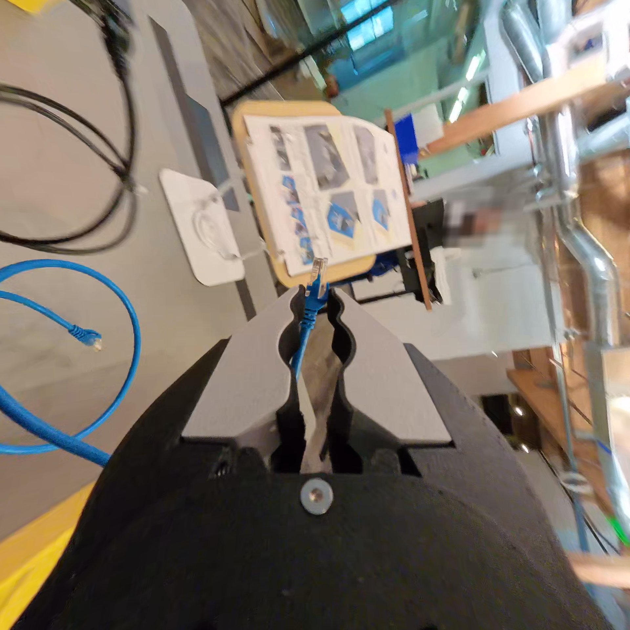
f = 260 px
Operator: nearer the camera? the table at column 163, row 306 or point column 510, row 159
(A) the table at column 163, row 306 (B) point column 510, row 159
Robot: A
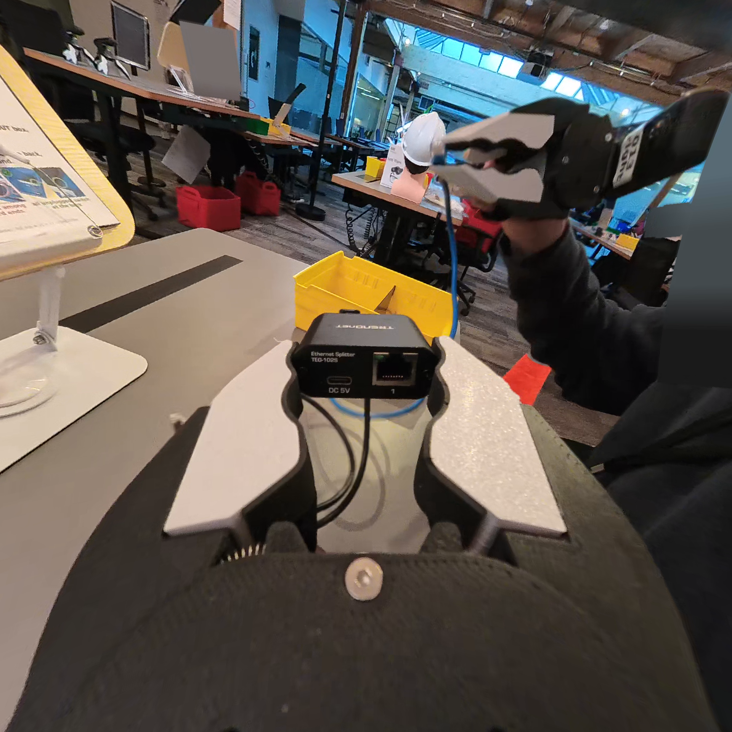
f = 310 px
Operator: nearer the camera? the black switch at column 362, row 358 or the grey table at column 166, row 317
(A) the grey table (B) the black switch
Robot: B
